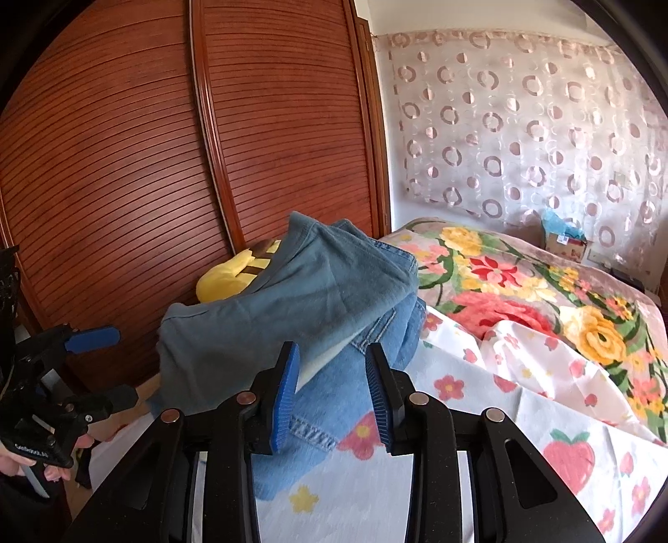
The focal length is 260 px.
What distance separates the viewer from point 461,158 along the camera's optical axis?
1578 millimetres

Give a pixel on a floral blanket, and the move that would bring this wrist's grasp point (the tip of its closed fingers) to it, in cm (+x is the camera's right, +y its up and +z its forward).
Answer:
[521, 284], offset (71.3, 5.0, 66.3)

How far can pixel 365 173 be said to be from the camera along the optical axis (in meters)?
1.137

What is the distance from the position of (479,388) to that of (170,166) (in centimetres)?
84.9

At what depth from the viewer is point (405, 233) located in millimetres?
1150

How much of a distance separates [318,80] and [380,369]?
1.089 meters

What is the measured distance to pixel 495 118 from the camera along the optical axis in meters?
1.231

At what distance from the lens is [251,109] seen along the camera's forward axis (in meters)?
0.679

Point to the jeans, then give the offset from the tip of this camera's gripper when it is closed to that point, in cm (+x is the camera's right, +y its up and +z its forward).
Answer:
(334, 388), offset (0.2, -3.6, 5.1)

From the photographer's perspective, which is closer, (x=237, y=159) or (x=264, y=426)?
(x=264, y=426)

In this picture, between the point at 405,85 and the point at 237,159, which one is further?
the point at 405,85

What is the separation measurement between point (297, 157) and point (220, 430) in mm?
958

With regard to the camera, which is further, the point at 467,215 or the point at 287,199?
the point at 467,215

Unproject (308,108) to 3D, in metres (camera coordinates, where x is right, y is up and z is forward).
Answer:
(-0.081, 0.670, 0.816)

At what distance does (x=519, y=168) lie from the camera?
1300mm

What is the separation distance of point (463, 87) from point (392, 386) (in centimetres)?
204.6

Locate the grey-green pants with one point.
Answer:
(259,317)

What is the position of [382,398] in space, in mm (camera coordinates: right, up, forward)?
(18, -37, 83)

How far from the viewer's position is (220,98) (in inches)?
23.38

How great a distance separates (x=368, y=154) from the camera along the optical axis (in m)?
1.101
